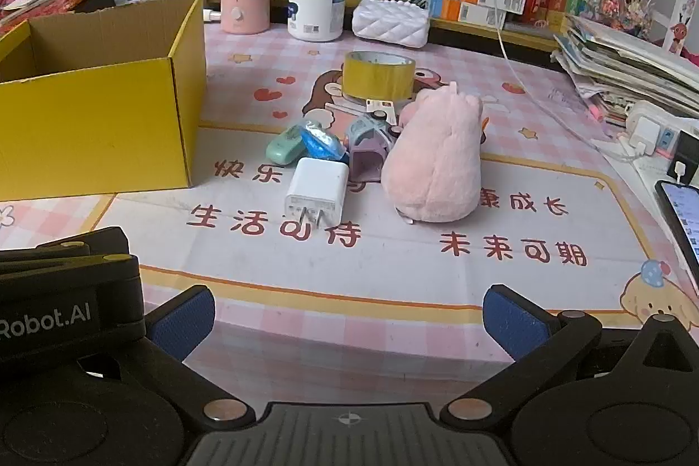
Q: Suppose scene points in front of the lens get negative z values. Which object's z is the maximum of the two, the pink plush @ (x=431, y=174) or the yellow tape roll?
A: The pink plush
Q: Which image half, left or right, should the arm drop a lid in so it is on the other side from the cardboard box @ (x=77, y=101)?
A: Right
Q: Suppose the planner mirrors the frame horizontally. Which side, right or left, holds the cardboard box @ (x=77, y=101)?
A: Right
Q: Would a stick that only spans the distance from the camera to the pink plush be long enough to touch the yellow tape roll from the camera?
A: No
